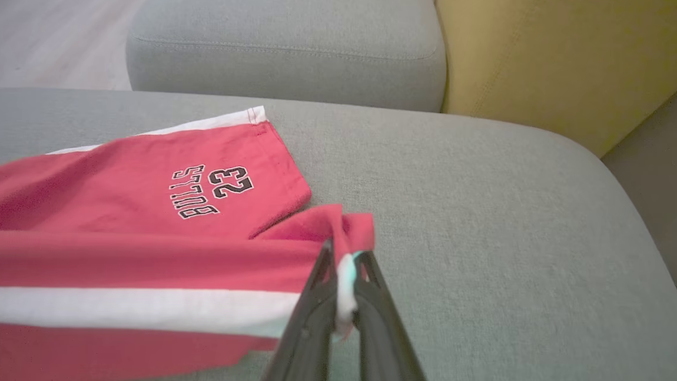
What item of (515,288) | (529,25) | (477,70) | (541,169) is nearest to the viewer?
(515,288)

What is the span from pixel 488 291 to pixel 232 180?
222 mm

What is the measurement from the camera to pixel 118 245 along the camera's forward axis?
140mm

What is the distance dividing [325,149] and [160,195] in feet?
0.484

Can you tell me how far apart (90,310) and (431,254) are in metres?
0.213

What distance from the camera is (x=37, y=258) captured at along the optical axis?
13.6 centimetres

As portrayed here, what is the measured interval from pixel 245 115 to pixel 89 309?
22.0cm

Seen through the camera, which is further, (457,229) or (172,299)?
(457,229)

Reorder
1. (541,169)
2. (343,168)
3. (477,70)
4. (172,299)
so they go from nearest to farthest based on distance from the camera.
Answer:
(172,299), (343,168), (541,169), (477,70)

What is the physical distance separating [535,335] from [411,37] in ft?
1.542

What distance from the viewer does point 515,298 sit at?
210 millimetres

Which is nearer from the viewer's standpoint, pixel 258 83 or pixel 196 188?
pixel 196 188

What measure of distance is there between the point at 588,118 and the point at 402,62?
30.5 cm

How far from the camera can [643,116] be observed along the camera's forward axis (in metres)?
0.440

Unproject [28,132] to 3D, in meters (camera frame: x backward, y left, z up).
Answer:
(-0.285, 0.307, 0.058)

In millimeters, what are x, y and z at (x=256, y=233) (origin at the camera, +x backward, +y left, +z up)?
(-209, 59, -31)

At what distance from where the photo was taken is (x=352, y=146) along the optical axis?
0.973 feet

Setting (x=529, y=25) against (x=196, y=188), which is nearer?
(x=196, y=188)

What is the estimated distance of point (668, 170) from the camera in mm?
421

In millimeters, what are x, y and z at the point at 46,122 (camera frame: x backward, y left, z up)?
(-297, 298, 70)

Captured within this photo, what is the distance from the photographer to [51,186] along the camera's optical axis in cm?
21.9

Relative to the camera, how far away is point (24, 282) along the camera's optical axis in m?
0.134

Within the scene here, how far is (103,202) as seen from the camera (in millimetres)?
221
